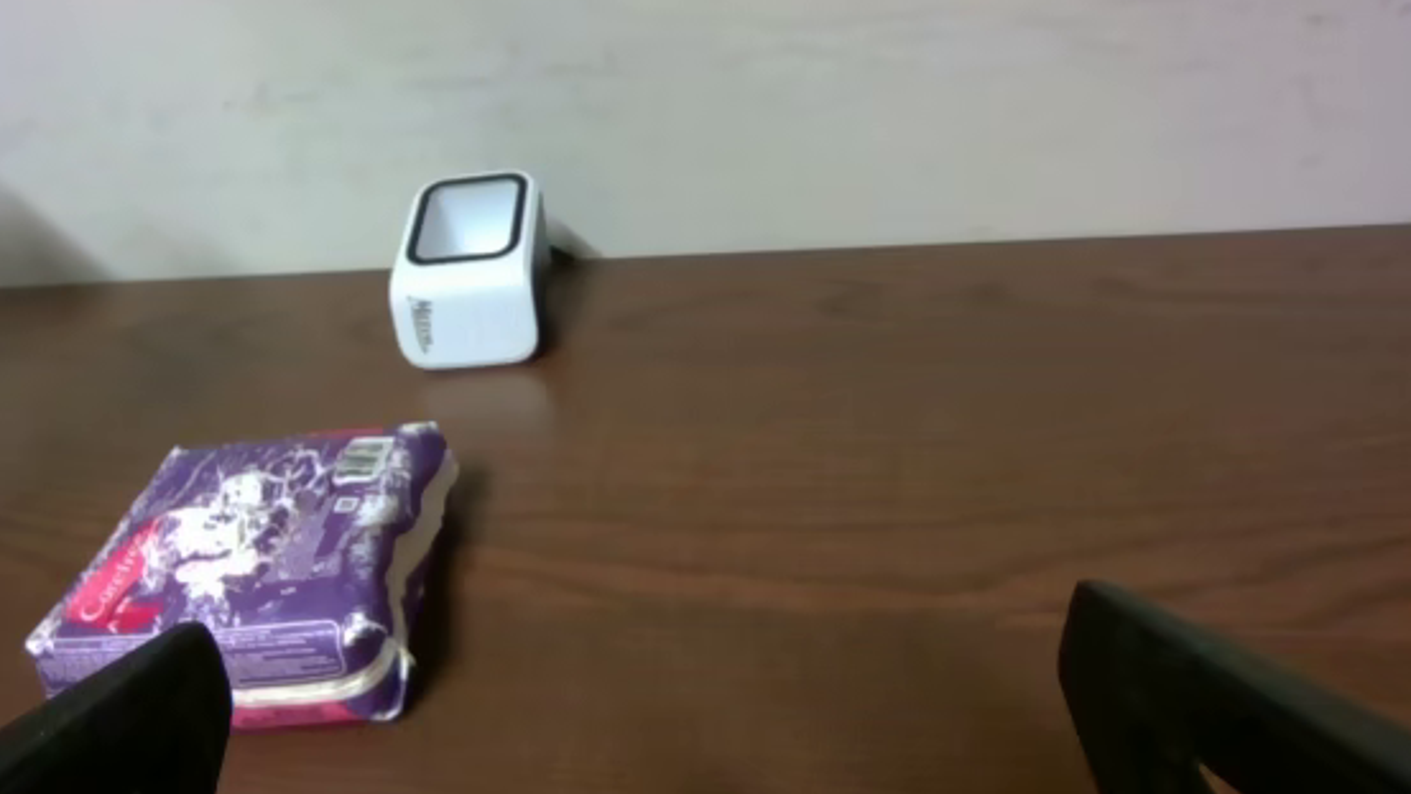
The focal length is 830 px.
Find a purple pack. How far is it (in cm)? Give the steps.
Pixel: (274, 534)
Endpoints: (69, 592), (423, 570)
Span in pixels = √((423 - 69)² + (592 - 570)²) = 355 px
Real span ≈ 12.6 cm
Depth = focal length × real span / span in pixels = 830 × 12.6 / 355 = 29.5 cm
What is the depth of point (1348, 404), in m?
0.374
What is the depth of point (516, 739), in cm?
28.6
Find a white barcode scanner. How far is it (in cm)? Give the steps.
Pixel: (470, 261)
Endpoints: (394, 270), (539, 270)
Span in pixels = 539 - 394 = 145 px
Real span ≈ 8.9 cm
Depth = focal length × real span / span in pixels = 830 × 8.9 / 145 = 50.9 cm
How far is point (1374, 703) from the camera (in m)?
0.254
